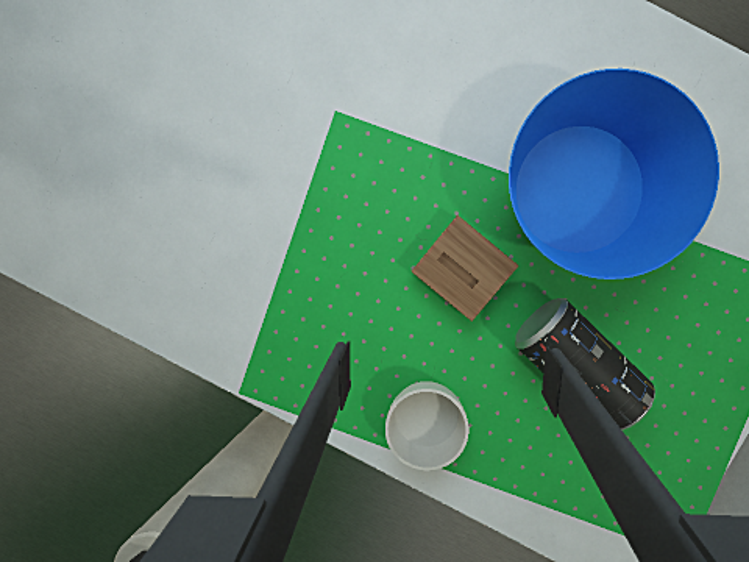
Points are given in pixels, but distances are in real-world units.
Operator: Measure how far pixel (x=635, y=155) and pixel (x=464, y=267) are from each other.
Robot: 8.1 inches.
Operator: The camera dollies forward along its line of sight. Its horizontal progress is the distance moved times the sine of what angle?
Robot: 8°.
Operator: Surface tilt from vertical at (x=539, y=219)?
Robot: 90°.
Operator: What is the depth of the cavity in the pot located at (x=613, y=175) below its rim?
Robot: 3.0 inches.
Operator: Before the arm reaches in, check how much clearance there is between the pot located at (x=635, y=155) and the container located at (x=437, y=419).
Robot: 6.3 inches.
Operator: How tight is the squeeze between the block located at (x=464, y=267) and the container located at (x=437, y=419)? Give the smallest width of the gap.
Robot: 2.9 inches.
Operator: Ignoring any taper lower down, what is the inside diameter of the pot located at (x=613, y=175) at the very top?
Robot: 6.7 inches.
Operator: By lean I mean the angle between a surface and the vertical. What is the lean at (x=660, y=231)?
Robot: 16°.
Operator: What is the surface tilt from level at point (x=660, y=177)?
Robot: 74°.
